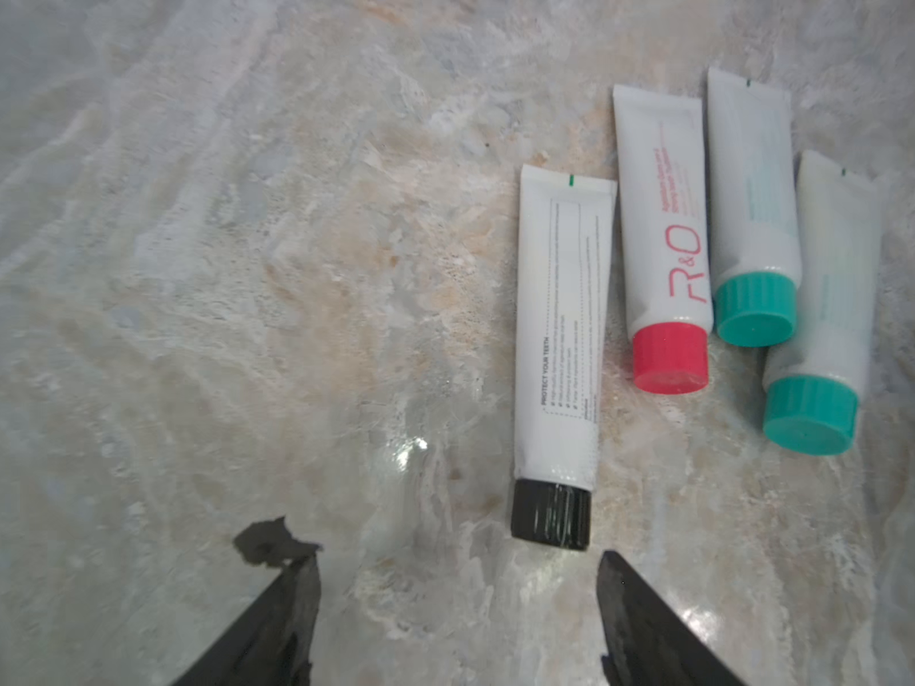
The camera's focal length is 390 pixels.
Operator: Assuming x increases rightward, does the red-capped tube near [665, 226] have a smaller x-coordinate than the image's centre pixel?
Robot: no
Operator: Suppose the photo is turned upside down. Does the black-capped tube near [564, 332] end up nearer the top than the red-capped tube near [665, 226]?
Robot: yes
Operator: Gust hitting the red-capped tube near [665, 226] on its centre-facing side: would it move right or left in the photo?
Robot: right
